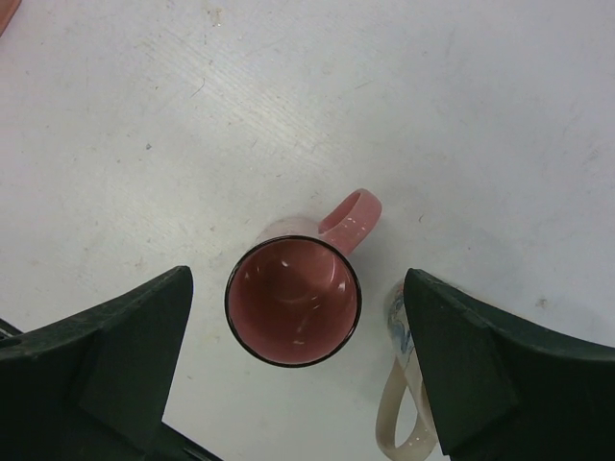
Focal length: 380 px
How far does the camera sit from the pink mug at pixel (293, 303)? [inches] Roughly is fine. Digits only. Answer: 14
